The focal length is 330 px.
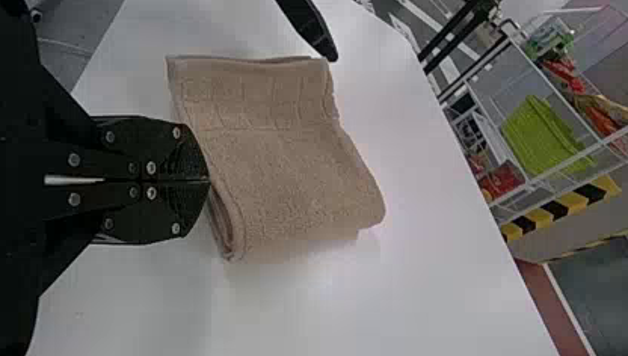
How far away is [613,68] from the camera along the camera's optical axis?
181.2 cm

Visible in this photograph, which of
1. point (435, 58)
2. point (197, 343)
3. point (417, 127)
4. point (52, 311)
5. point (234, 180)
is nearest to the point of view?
point (52, 311)

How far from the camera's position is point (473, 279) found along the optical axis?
0.413m

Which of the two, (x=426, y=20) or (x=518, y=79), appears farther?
(x=426, y=20)

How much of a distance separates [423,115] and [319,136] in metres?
0.359

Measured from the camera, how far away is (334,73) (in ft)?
1.705

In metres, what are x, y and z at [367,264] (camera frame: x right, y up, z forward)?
(0.053, -0.086, 0.323)

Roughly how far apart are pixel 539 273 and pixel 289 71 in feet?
9.731

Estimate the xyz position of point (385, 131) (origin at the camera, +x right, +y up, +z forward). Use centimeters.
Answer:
(11.1, 7.1, 50.5)

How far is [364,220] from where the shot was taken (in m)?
0.310

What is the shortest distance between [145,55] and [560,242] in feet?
8.950

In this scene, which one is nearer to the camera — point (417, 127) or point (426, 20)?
point (417, 127)

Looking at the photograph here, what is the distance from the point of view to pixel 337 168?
0.329m

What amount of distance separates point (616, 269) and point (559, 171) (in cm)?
365.0

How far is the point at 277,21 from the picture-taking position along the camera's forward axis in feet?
1.657

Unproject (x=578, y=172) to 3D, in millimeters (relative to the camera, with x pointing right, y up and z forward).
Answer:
(1125, 22, 1360)

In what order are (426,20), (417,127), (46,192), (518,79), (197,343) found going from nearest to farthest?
(46,192) → (197,343) → (417,127) → (518,79) → (426,20)

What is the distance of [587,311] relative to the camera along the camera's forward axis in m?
2.659

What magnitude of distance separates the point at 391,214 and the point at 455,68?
16.865ft

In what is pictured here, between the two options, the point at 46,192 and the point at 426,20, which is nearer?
the point at 46,192

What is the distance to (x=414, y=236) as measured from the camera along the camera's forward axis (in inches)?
15.51

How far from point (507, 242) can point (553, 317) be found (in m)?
0.669

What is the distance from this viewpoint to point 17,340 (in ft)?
0.358
